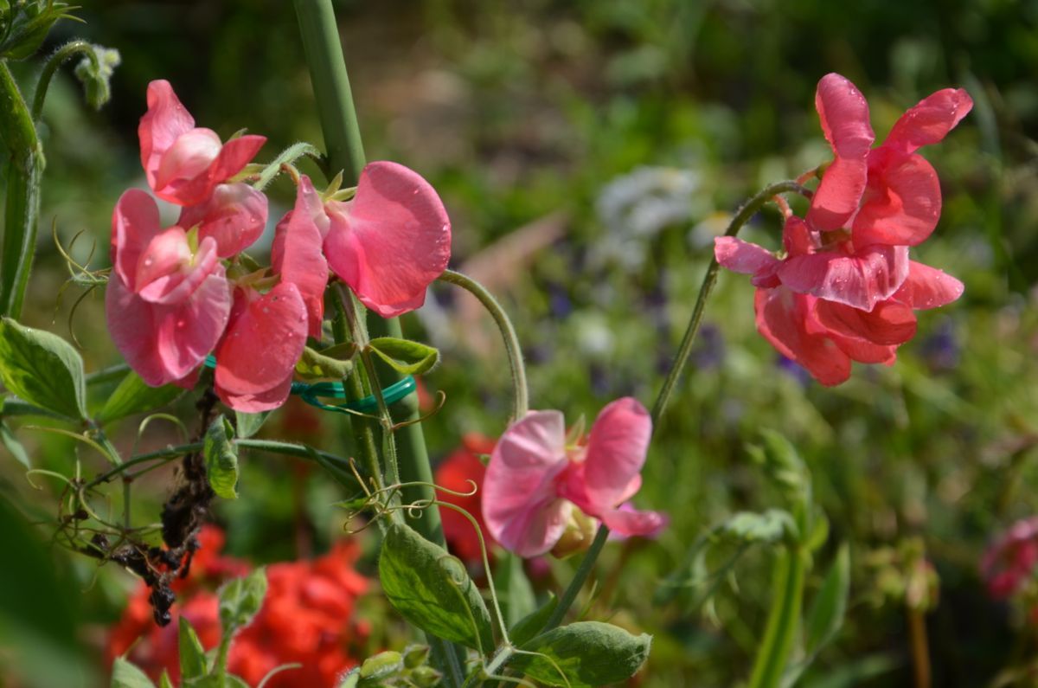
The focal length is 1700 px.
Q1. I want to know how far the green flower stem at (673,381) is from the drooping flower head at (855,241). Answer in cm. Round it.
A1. 6

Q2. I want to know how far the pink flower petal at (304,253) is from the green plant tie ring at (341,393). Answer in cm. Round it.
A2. 7

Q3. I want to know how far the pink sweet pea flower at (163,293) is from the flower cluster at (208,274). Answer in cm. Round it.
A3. 1

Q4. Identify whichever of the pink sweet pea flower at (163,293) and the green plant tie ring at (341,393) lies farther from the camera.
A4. green plant tie ring

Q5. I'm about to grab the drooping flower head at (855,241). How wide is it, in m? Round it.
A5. 0.05

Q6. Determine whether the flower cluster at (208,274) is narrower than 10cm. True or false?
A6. True.

